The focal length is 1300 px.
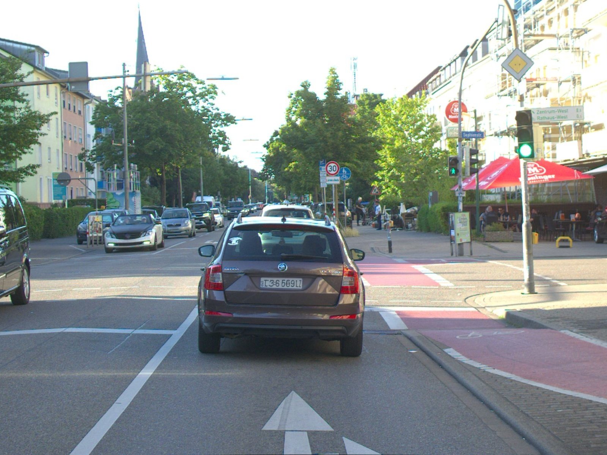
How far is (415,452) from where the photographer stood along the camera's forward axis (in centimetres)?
824

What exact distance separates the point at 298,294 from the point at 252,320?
0.50 meters

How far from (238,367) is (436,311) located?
753 cm

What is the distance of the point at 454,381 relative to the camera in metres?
12.0

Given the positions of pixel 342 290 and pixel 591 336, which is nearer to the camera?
pixel 342 290

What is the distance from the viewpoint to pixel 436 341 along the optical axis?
612 inches

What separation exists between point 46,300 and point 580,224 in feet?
98.5

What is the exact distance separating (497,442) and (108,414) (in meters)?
2.97

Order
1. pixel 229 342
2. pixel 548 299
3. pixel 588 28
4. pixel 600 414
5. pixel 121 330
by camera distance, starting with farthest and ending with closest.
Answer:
1. pixel 588 28
2. pixel 548 299
3. pixel 121 330
4. pixel 229 342
5. pixel 600 414

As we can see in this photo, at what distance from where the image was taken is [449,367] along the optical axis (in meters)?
13.1

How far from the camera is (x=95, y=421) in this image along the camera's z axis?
928 centimetres

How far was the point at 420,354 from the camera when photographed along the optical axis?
14.4m

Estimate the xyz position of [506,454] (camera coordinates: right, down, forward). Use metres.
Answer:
(1.29, 1.44, 8.26)

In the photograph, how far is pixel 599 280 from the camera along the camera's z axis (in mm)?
25009

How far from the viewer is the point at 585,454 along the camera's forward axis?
7930 millimetres

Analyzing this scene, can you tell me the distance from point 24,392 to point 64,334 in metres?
4.92

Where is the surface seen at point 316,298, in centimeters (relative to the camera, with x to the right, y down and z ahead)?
(13, 68, 1243)

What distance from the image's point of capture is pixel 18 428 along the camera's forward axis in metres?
9.03

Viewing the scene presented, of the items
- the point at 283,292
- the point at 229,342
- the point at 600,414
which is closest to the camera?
the point at 600,414

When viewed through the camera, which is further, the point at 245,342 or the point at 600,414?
the point at 245,342

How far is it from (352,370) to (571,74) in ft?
163

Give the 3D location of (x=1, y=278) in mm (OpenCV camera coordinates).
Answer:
(-4196, 702, 18059)
